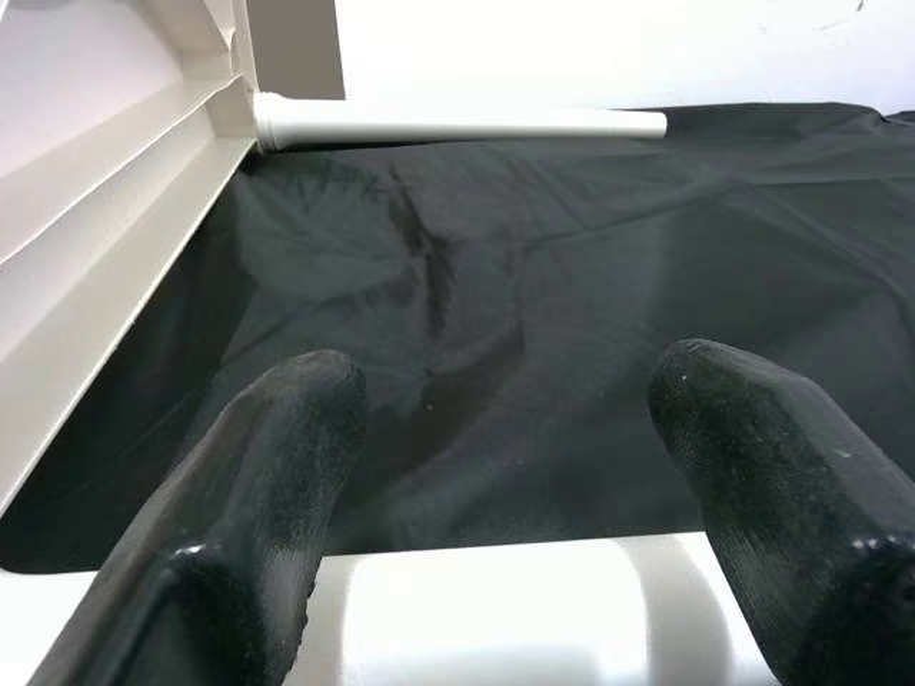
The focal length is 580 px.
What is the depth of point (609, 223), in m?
0.36
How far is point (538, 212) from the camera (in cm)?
38.0
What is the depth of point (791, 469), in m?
0.07
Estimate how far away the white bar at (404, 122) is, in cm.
50.1
